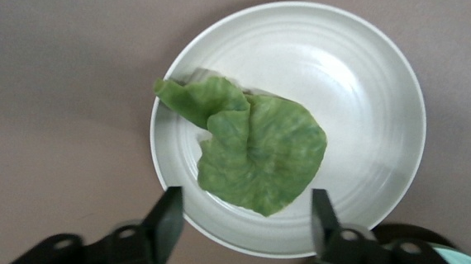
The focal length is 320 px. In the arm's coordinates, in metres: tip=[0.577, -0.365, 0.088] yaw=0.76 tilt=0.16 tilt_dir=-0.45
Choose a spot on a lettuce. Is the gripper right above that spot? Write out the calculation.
Lettuce: pixel (261, 157)
Where the gripper would land: (247, 151)
Gap right in the picture ≈ 0.011 m
Gap up in the picture ≈ -0.006 m
Picture right, in the arm's axes = (cos(yaw), sin(yaw)) = (cos(0.76), sin(0.76)) = (0.725, 0.689)
Picture up, in the arm's axes = (-sin(yaw), cos(yaw)) = (-0.689, 0.725)
Move = gap right * picture right + gap up * picture up = 0.011 * (0.725, 0.689) + (-0.006) * (-0.689, 0.725) = (0.012, 0.003) m
Target = tip + move = (0.577, -0.365) + (0.012, 0.003) = (0.589, -0.362) m
Distance to move = sqrt(0.012^2 + 0.003^2) = 0.012 m
Lined up (within 0.02 m)? 0.012 < 0.02, so yes
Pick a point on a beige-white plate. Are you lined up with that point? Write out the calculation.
Beige-white plate: pixel (311, 54)
Where the gripper would land: (247, 151)
Gap right in the picture ≈ 0.049 m
Gap up in the picture ≈ 0.071 m
Picture right, in the arm's axes = (cos(yaw), sin(yaw)) = (cos(0.76), sin(0.76)) = (0.725, 0.689)
Picture up, in the arm's axes = (-sin(yaw), cos(yaw)) = (-0.689, 0.725)
Move = gap right * picture right + gap up * picture up = 0.049 * (0.725, 0.689) + 0.071 * (-0.689, 0.725) = (-0.013, 0.085) m
Target = tip + move = (0.577, -0.365) + (-0.013, 0.085) = (0.564, -0.280) m
Distance to move = sqrt((-0.013)^2 + 0.085^2) = 0.086 m
Lined up (within 0.02 m)? 0.086 >= 0.02, so no
